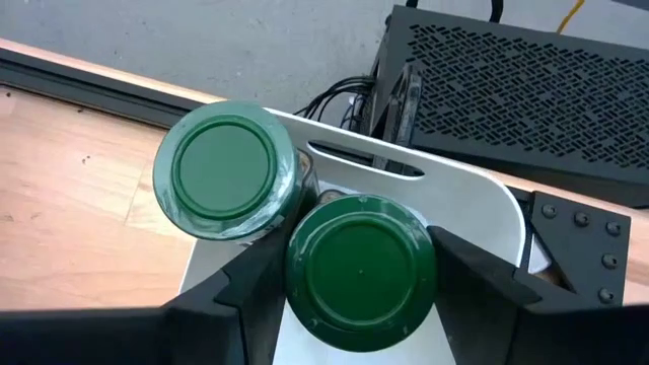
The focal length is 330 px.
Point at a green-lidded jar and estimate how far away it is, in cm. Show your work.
Position in the image: (226, 167)
Edge pixels: (153, 171), (298, 171)
Size in pixels = 298 - 153 = 145 px
Physical size ~ 4.4 cm
Depth = focal length * physical size / size in pixels = 330 * 4.4 / 145 = 10.0 cm
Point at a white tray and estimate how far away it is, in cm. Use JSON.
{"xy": [458, 188], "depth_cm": 15.9}
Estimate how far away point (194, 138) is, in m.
0.102
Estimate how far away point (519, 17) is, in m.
1.218
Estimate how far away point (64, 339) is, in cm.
3.6
